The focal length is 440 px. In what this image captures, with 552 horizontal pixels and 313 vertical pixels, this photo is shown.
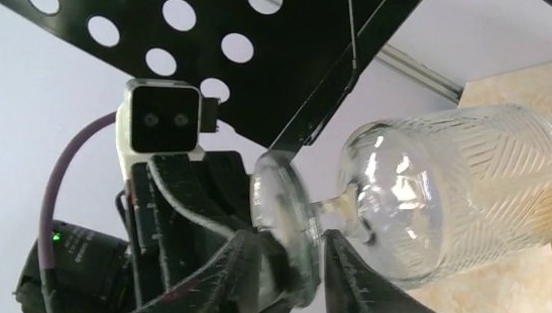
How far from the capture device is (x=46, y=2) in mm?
309

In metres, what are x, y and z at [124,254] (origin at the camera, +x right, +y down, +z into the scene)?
(-0.097, 0.064, 0.285)

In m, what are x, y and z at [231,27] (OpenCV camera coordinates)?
(-0.028, -0.084, 0.293)

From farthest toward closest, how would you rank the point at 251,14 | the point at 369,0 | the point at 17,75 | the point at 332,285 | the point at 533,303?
the point at 17,75 → the point at 533,303 → the point at 251,14 → the point at 369,0 → the point at 332,285

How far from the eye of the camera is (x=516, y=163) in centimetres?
15.0

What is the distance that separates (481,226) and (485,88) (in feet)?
2.664

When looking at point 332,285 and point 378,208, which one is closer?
point 332,285

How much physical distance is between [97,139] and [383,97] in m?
0.583

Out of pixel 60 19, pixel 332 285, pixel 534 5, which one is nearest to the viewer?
pixel 332 285

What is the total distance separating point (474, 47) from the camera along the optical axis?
2.602ft

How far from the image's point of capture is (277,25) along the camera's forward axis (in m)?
0.284

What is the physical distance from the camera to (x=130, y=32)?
312 mm

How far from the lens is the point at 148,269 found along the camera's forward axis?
22.8cm

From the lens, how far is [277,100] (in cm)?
32.6

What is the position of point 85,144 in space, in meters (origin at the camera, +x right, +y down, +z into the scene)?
(-0.336, -0.020, 0.794)

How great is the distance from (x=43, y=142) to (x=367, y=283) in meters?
0.790

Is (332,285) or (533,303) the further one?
(533,303)

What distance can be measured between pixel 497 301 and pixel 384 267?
22.83 inches

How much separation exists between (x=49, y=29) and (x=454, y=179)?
30.2 cm

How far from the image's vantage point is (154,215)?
22.8cm

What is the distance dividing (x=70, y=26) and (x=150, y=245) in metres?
0.185

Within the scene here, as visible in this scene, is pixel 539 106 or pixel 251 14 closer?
pixel 251 14

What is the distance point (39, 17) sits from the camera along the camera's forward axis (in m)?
0.318
